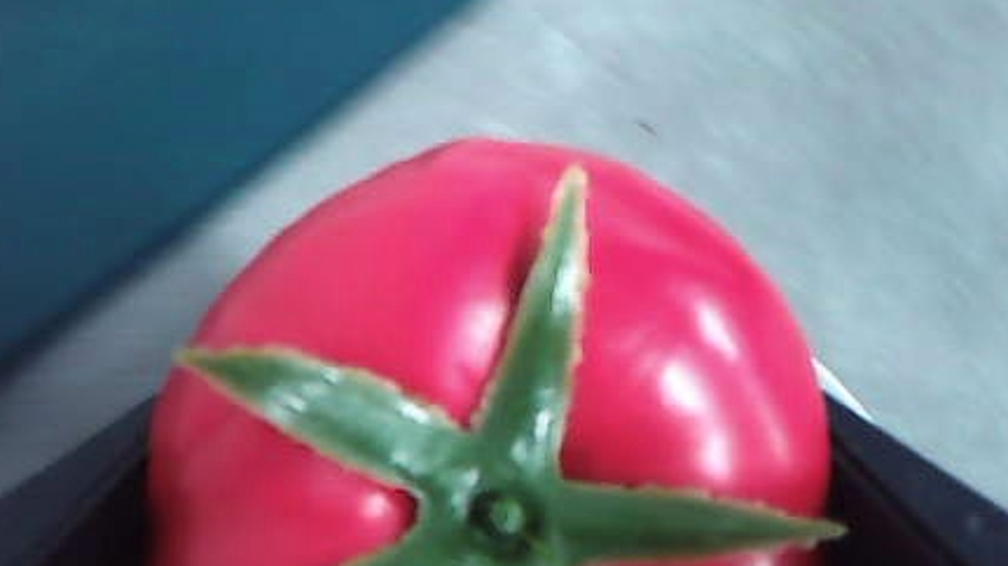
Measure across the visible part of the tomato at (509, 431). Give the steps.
Physical span ≈ 6.7 cm
Edges: (153, 431), (826, 431)
Apparent span = 826 - 153 = 673 px
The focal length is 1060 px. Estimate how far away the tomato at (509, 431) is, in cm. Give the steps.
Depth = focal length * physical span / apparent span = 1060 * 6.7 / 673 = 10.6 cm
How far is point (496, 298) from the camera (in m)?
0.106
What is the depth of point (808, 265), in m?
0.345
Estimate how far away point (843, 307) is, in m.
0.338
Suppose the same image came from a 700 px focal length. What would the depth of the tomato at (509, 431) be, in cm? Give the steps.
Depth = focal length * physical span / apparent span = 700 * 6.7 / 673 = 7.0 cm
